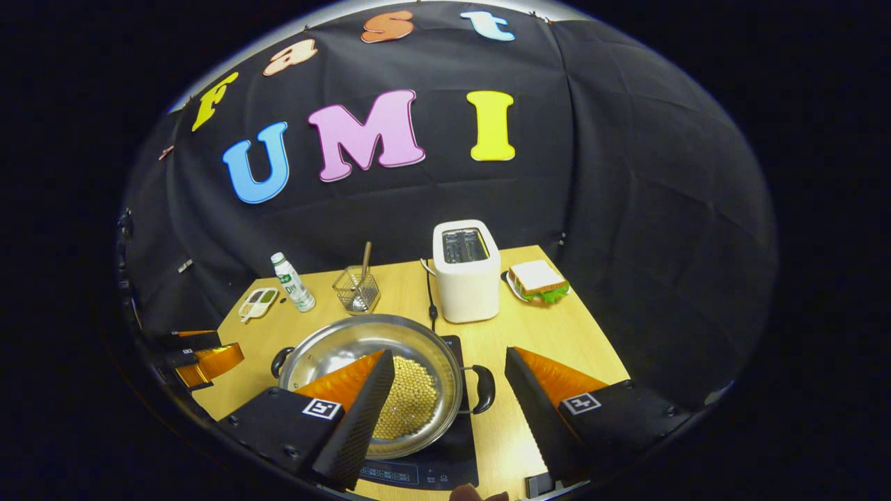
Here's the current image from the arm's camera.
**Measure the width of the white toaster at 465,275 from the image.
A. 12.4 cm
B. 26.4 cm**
A

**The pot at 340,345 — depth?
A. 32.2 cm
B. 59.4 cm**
A

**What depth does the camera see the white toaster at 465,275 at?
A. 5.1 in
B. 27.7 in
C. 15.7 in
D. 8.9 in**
C

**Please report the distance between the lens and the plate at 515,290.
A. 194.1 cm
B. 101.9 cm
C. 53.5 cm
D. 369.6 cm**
C

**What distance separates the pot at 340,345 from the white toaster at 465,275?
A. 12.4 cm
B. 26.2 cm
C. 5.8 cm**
B

